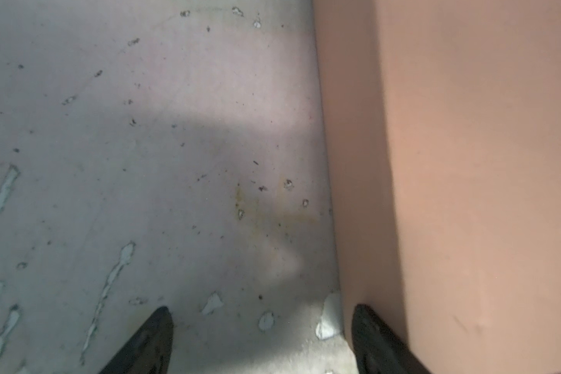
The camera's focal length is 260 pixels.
The gripper is lined up with the cardboard located at (x=478, y=17) once it moves 72 millimeters right and 90 millimeters up.
Only counting the approach direction, the cardboard located at (x=478, y=17) is forward of the fingertip plane by 35 millimeters.
